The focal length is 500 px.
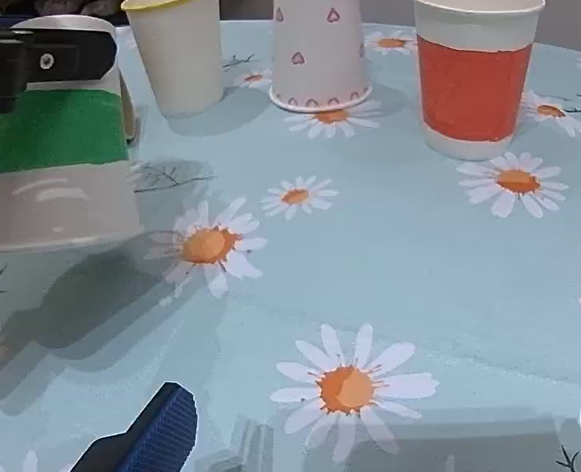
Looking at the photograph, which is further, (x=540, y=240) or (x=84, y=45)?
(x=540, y=240)

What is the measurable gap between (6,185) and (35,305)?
0.079 metres

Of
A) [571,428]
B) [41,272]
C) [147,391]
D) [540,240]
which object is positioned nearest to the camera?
[571,428]

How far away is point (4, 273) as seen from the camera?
0.246 m

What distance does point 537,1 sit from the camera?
0.218 meters

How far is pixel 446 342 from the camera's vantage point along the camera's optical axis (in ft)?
0.570

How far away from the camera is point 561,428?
137 millimetres

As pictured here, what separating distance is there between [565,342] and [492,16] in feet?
0.484

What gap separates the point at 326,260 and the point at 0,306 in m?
0.172

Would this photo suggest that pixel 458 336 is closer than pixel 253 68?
Yes

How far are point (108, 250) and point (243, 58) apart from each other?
0.257 m

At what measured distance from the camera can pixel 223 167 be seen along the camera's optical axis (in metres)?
0.289

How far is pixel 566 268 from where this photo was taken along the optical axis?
0.624 feet

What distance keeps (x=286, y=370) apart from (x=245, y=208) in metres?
0.103

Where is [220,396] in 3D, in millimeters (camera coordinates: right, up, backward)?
(-27, -57, -172)

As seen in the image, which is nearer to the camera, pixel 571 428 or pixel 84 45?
pixel 571 428

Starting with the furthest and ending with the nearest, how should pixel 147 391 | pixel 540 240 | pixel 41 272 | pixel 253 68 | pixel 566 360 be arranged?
pixel 253 68 > pixel 41 272 > pixel 540 240 > pixel 147 391 > pixel 566 360

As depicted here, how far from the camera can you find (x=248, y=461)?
15.0 cm

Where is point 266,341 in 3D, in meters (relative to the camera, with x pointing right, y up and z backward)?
(-0.010, -0.040, -0.188)

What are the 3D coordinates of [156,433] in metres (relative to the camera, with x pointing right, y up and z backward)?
(-0.030, -0.041, -0.097)

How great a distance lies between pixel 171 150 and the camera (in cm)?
31.7

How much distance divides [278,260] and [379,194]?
0.215ft

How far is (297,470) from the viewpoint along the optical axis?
0.146 metres
